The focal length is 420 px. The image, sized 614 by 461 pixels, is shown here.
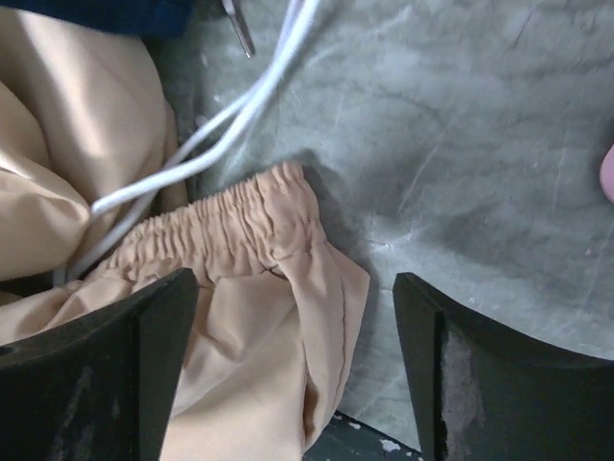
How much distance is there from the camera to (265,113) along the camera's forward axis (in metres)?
0.190

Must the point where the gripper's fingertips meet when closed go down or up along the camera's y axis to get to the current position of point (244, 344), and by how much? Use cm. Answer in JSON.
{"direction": "down", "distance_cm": 2.7}

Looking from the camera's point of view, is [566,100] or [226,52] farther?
[226,52]

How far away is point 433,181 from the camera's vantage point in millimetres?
163

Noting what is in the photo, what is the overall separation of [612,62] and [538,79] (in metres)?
0.020

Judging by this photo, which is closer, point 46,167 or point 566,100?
point 566,100

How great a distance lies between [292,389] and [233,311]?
46 mm

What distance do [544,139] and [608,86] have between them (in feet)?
0.076

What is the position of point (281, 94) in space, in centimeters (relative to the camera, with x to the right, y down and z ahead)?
(-1.1, -6.0, 18.3)

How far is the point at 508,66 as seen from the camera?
0.455 ft

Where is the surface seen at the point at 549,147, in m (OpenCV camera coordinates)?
(0.083, -0.028, 0.140)

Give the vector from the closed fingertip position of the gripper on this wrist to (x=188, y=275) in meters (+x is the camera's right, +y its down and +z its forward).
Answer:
(-0.036, -0.003, -0.008)

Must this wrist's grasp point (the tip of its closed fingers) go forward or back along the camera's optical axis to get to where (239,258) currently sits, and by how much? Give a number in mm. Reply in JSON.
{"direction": "forward", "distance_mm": 33}

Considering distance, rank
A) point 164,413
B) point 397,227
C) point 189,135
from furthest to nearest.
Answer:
point 189,135 > point 397,227 > point 164,413

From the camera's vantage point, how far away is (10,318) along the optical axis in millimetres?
169

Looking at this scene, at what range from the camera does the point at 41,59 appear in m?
0.161

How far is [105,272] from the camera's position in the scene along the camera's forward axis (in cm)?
20.0

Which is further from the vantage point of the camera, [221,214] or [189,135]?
[189,135]

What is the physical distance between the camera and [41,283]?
0.681ft

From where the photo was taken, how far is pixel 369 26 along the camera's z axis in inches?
6.14

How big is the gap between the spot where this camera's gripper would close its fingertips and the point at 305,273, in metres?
0.024

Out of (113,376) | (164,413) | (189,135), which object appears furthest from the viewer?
(189,135)

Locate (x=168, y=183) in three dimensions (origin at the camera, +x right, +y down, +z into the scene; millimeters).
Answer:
(-65, -22, 195)

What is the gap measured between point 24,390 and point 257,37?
0.161 m

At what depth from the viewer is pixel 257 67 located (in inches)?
7.25

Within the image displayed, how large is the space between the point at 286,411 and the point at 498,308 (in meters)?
0.101

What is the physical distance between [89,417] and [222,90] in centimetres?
15.5
